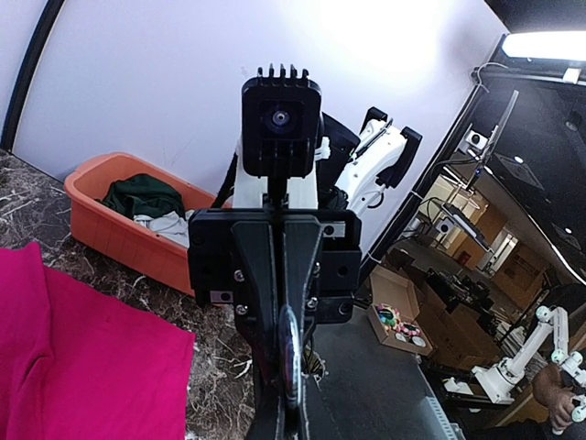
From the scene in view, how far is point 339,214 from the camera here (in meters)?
0.19

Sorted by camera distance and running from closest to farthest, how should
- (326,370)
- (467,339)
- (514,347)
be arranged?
(326,370)
(467,339)
(514,347)

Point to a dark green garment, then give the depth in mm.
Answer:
(142, 194), 628 mm

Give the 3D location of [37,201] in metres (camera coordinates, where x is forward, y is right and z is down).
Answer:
(0.479, -0.484, -0.039)

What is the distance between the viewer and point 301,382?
7.9 centimetres

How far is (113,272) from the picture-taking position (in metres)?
0.47

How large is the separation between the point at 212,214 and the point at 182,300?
0.40 meters

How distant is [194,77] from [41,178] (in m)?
0.41

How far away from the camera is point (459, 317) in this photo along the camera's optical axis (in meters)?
2.11

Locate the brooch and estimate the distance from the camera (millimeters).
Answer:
(291, 353), 82 millimeters

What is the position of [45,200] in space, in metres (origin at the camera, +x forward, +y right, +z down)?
(0.497, -0.476, -0.041)

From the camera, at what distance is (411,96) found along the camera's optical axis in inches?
26.48

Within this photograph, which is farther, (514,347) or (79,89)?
(514,347)

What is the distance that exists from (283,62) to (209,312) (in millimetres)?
526

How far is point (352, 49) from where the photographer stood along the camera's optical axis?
61.9cm

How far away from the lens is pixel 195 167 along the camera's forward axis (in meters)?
0.70

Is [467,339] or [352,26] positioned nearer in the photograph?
[352,26]

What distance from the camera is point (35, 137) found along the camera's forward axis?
23.84 inches

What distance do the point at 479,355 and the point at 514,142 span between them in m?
3.52
